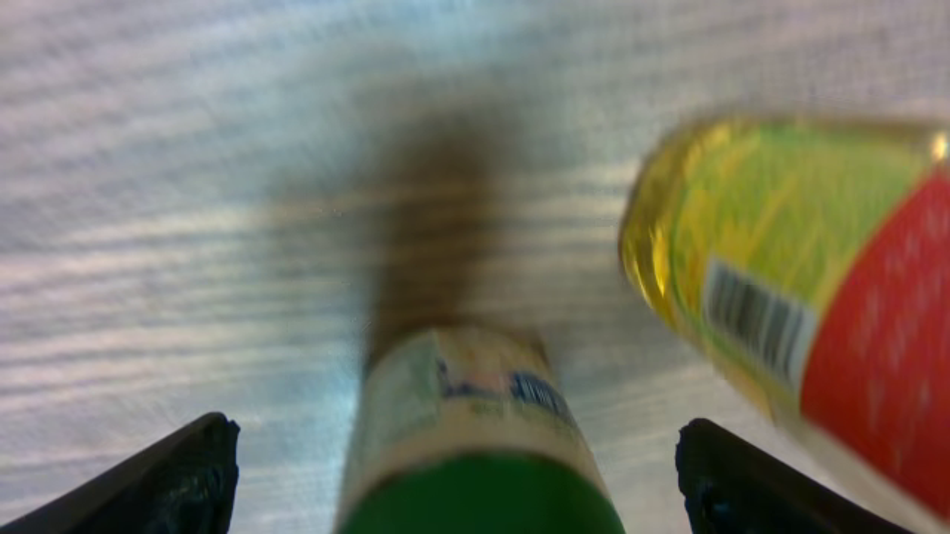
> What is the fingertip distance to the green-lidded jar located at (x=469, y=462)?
Roughly 5 mm.
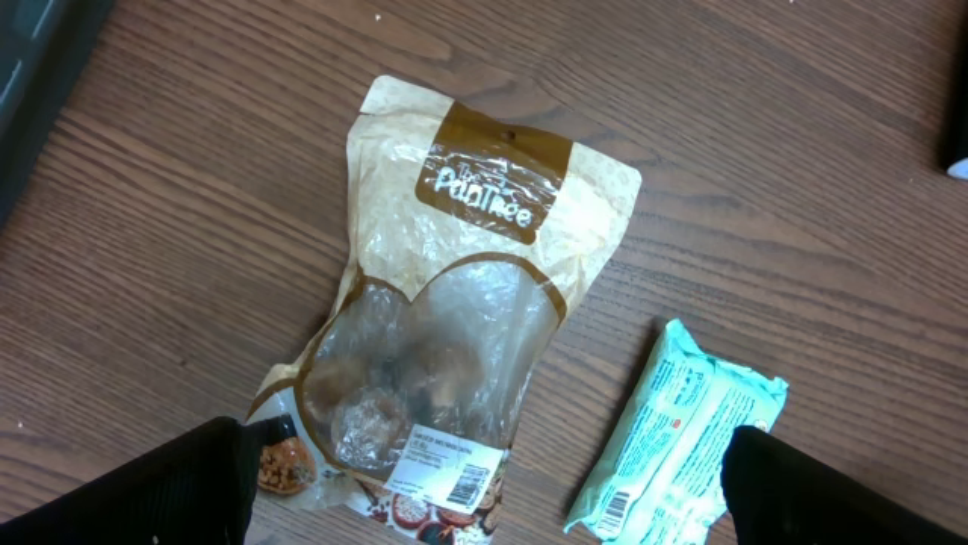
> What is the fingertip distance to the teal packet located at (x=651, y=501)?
Roughly 210 mm.
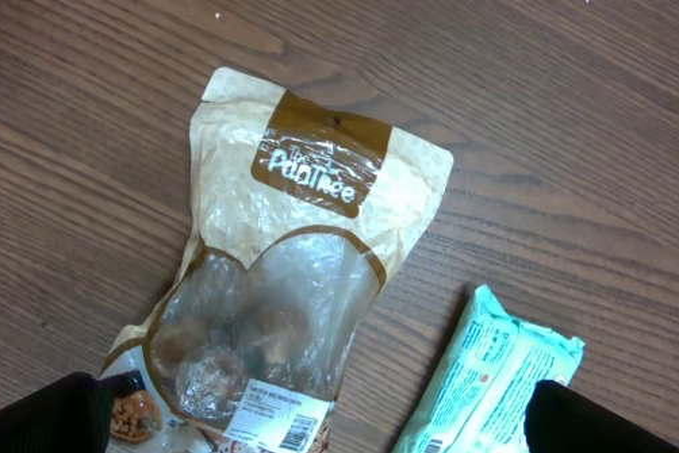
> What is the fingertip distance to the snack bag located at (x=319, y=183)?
Roughly 172 mm.
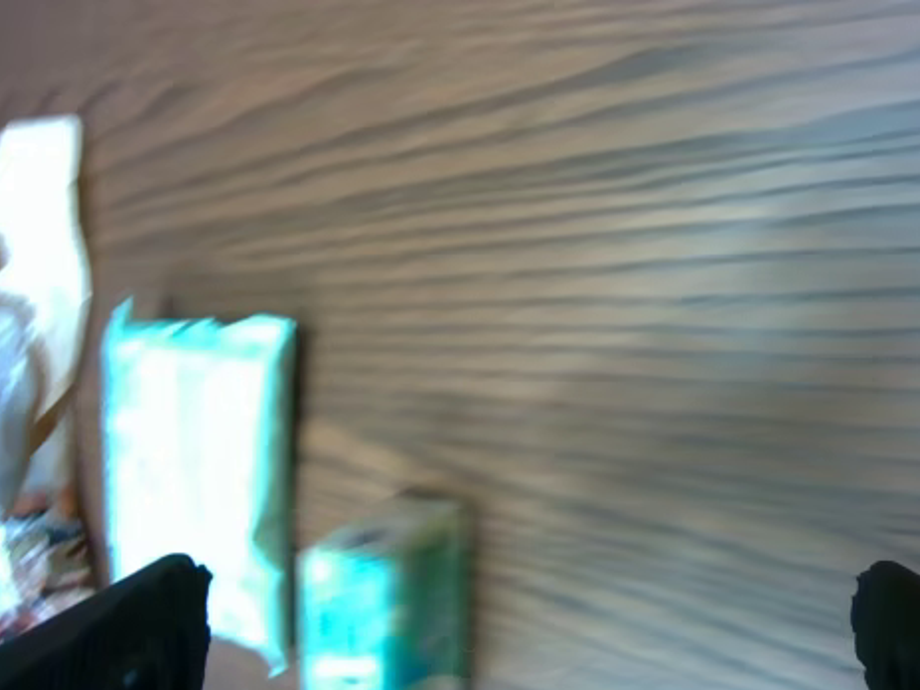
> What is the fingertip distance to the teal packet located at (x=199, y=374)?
Roughly 167 mm.
